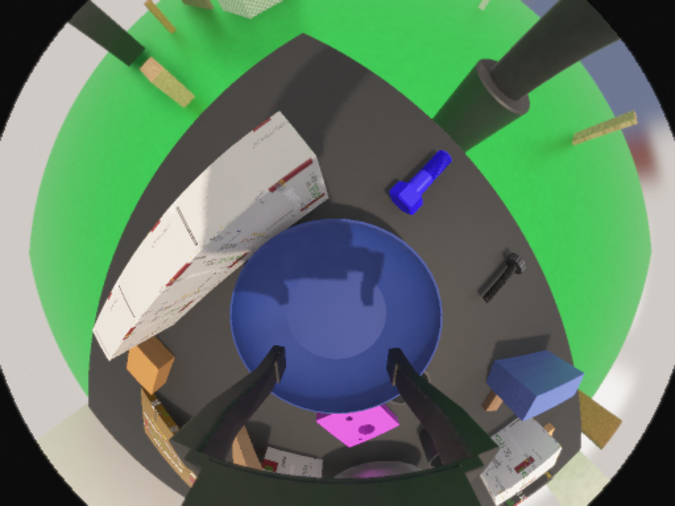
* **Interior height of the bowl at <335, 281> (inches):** 1.6
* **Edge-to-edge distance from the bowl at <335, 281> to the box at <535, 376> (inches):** 5.0
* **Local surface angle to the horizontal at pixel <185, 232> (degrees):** 0
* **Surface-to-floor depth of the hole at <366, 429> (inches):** 0.5
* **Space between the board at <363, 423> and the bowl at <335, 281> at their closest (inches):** 0.7
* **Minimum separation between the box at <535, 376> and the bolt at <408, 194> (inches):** 8.4
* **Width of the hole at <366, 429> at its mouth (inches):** 0.8
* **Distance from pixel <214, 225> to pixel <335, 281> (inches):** 4.9
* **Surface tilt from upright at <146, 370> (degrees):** 90
